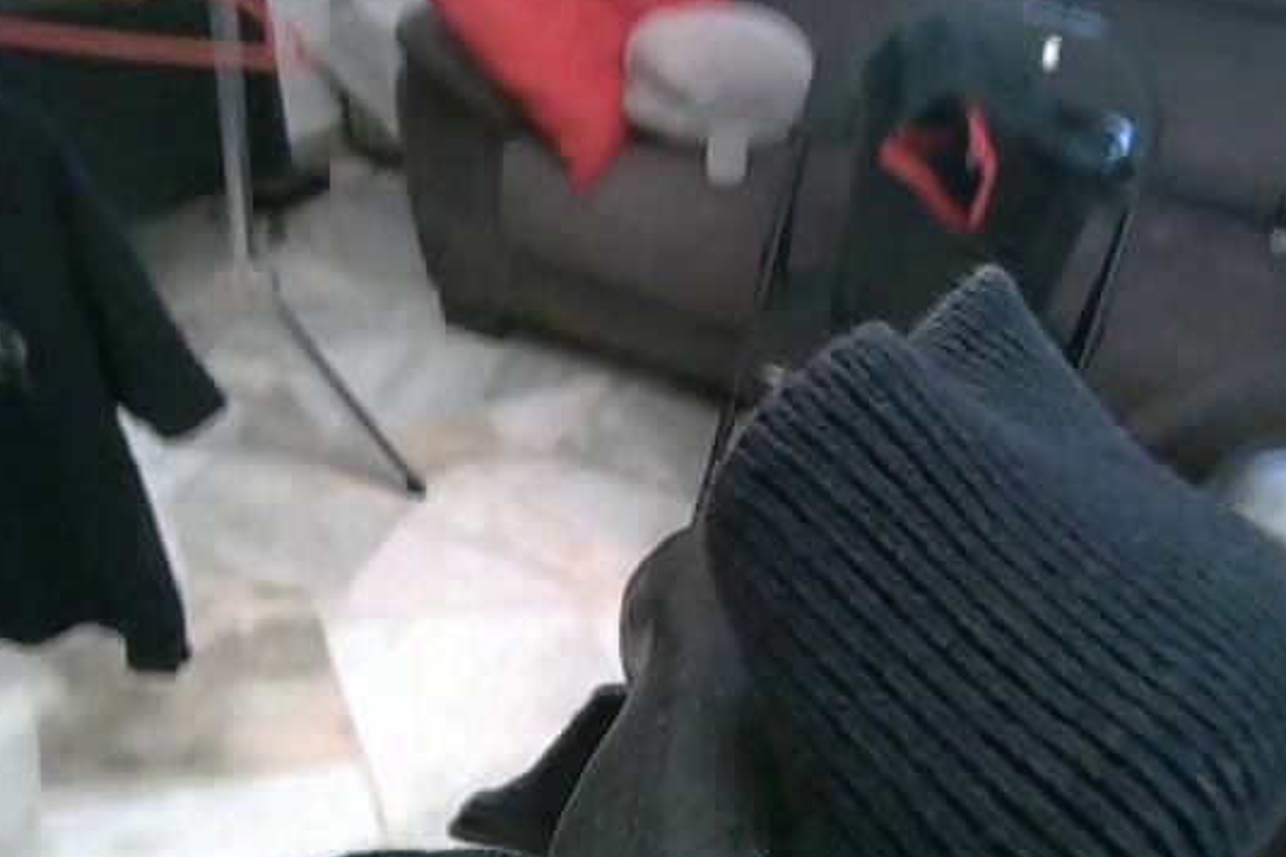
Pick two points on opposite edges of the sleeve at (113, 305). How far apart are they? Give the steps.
True size ~ 18.6 cm
Opposite edges: (60, 216), (189, 431)
Size in the image = sqrt((189 - 60)**2 + (431 - 216)**2) = 251 px
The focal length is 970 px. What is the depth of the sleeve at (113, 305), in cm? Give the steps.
Distance = focal length * true size / size in the image = 970 * 18.6 / 251 = 71.9 cm
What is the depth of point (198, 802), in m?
0.959
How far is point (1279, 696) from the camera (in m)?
0.070
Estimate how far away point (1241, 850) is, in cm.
6.8
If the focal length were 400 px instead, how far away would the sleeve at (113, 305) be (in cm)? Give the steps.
Distance = focal length * true size / size in the image = 400 * 18.6 / 251 = 29.6 cm
